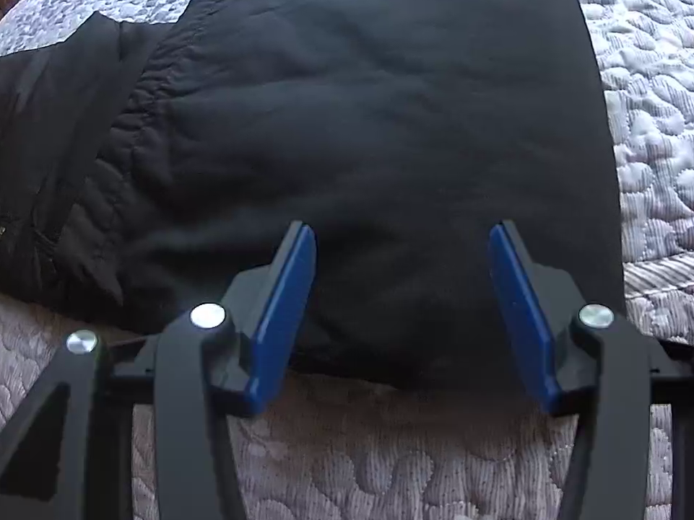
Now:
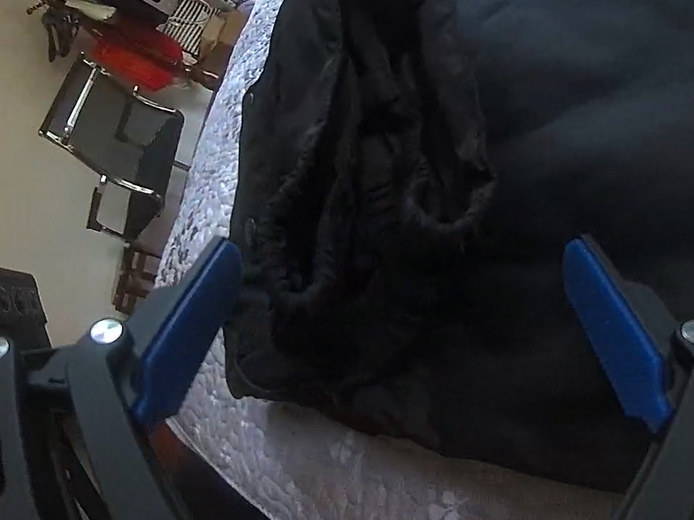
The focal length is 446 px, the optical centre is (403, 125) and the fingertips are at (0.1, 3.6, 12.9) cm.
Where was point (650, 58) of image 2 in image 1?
[339, 66]
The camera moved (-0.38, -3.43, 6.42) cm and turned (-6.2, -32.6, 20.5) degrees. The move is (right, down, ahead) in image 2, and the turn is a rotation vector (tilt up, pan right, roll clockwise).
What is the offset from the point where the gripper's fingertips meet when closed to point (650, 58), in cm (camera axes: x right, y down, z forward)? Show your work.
Match in image 1: (339, 66)
Lens distortion: too large to triangulate
Depth by eye ≈ 11.4 cm
Right of the camera ≈ 7.2 cm
Down from the camera ≈ -1.9 cm
From the fingertips = (right, down, depth) - fingertips = (7.2, -1.9, 11.4) - (0.1, 3.6, 12.9) = (7.1, -5.5, -1.5) cm
Is that point where the fingertips would close? no
